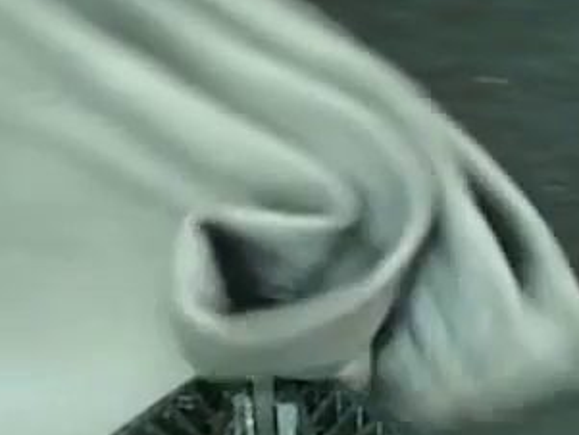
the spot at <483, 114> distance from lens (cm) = 14
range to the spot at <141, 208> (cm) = 15
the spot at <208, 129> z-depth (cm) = 14
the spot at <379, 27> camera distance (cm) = 13
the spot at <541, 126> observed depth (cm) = 14
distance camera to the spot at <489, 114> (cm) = 14
